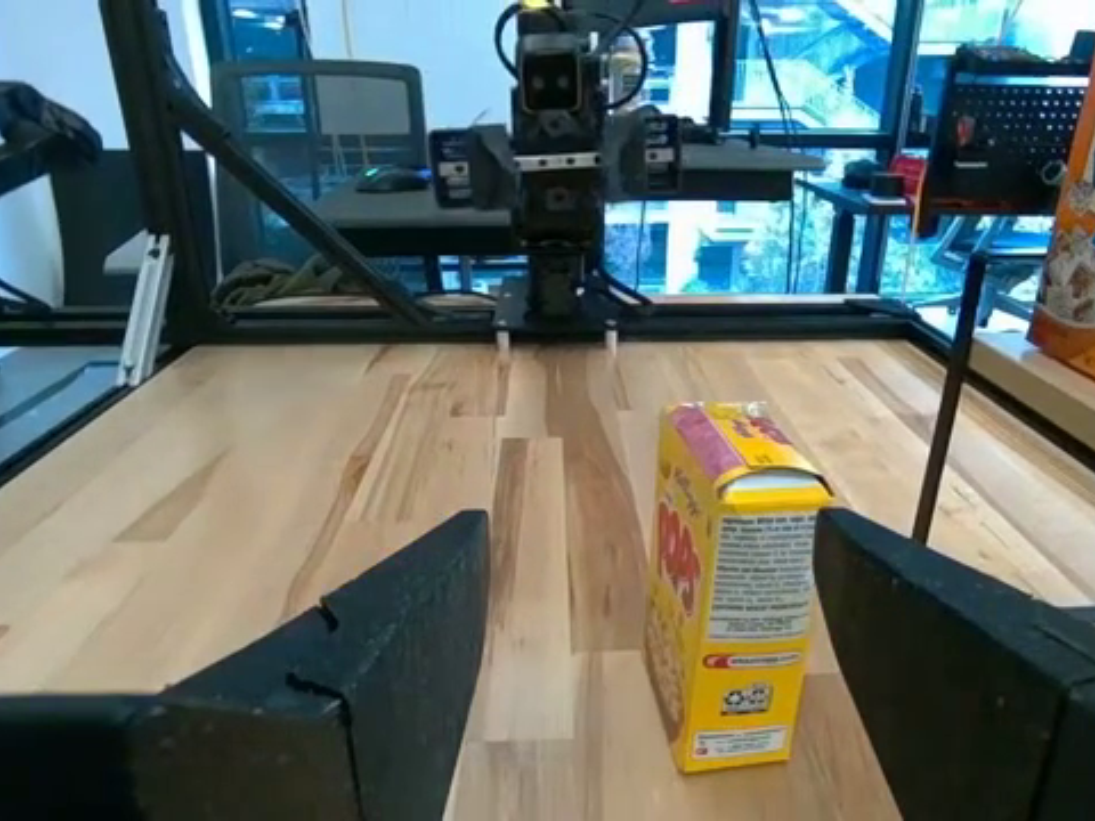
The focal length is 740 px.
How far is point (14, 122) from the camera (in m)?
0.718
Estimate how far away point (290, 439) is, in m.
0.543
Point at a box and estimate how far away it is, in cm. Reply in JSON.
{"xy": [742, 489], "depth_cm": 23.1}
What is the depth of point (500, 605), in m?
0.372
